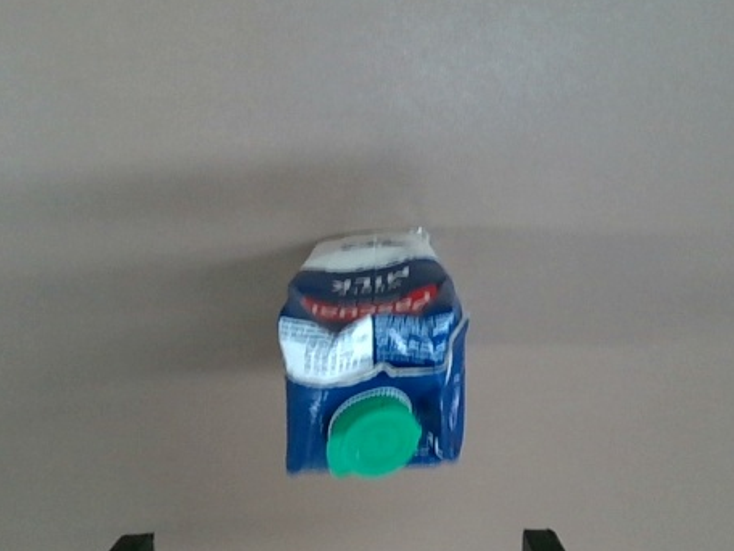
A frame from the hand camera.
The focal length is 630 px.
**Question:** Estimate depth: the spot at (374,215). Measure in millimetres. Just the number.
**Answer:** 407

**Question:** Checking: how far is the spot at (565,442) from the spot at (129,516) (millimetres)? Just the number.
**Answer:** 330

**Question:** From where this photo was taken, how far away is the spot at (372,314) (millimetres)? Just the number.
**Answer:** 222

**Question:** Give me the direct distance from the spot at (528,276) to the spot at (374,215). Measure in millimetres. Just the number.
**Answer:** 112

